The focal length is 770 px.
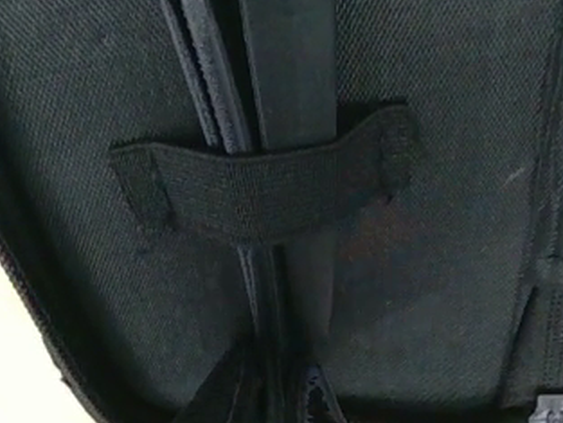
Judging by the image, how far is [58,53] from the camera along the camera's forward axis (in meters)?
0.11

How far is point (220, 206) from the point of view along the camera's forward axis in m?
0.12

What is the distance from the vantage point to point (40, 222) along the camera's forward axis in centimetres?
13.6

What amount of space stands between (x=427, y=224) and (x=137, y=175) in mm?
48

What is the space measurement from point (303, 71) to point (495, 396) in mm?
90

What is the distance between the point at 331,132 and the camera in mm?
110

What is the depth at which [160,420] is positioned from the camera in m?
0.17

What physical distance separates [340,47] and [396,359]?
0.234 feet

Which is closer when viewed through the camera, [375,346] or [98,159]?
[98,159]

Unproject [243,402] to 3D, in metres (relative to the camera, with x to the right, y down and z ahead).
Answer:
(-0.005, 0.028, 0.113)

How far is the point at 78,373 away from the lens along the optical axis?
15.4 centimetres

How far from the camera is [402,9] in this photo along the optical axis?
0.338ft

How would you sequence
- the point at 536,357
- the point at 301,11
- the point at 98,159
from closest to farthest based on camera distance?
the point at 301,11, the point at 98,159, the point at 536,357

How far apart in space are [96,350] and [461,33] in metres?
0.10

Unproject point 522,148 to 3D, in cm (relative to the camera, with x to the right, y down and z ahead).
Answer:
(3.7, -1.0, 11.7)

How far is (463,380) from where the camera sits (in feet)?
0.51

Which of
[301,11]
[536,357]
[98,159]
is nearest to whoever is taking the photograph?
[301,11]

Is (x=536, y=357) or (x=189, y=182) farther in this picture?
(x=536, y=357)

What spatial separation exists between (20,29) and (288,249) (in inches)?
2.04

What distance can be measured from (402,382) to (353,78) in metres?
0.07

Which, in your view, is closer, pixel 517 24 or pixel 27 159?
pixel 517 24

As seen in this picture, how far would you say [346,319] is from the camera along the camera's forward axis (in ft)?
0.48

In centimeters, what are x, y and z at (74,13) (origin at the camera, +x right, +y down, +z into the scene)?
(-2.8, -2.7, 10.9)
